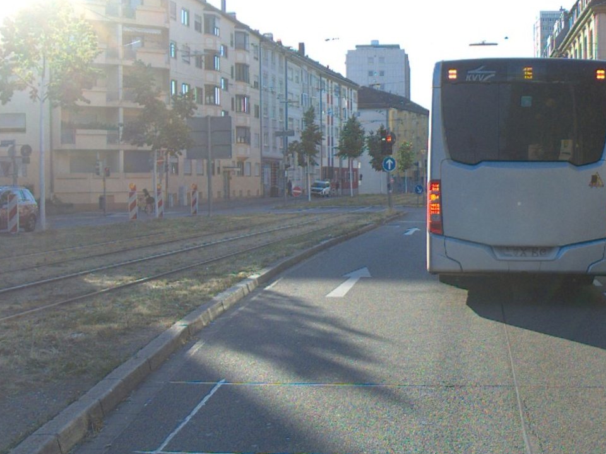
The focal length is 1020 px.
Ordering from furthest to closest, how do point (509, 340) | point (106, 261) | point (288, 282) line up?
point (106, 261)
point (288, 282)
point (509, 340)

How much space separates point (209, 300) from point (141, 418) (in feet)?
18.8

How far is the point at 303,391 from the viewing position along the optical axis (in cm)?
768

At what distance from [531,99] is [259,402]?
672 centimetres

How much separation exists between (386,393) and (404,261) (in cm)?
1278

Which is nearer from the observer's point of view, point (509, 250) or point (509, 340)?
point (509, 340)

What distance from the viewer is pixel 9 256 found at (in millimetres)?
22779

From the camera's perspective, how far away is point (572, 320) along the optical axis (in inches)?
455

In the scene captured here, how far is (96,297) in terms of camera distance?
1415 centimetres

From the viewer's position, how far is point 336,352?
9.50 metres

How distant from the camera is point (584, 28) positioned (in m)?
66.0

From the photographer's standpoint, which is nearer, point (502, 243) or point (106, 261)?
point (502, 243)

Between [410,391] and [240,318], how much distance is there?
4.57 meters

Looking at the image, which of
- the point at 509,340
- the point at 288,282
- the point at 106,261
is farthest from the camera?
the point at 106,261

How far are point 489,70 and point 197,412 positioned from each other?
7.09 m

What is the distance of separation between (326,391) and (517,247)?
5748 mm

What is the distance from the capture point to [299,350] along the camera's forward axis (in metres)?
9.62

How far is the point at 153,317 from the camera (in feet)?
37.1

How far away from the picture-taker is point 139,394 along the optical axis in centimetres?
774

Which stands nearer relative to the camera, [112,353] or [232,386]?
[232,386]

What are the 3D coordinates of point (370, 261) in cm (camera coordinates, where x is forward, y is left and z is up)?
(2026, -135, -67)

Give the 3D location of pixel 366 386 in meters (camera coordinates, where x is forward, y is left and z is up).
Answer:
(7.86, -0.49, -1.17)

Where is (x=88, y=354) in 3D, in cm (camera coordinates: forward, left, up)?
(895, 180, -102)
